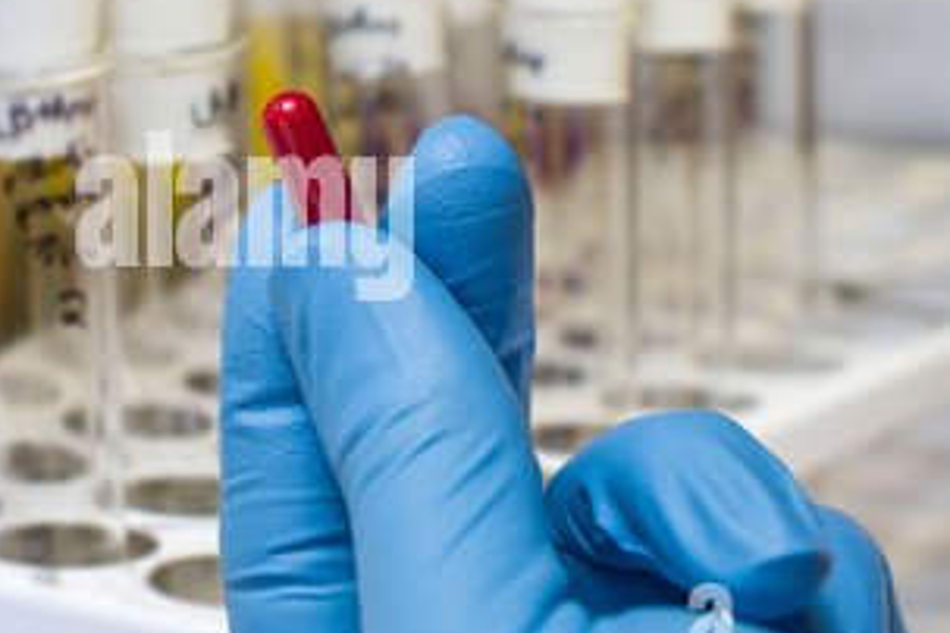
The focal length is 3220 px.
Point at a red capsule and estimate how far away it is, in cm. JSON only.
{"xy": [308, 161], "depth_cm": 39.8}
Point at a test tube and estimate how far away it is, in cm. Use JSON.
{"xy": [32, 227], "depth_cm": 50.3}
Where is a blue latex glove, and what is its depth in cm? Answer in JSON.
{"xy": [465, 502], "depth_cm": 38.7}
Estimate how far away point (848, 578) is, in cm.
42.6
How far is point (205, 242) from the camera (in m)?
0.532
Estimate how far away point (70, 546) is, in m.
0.511
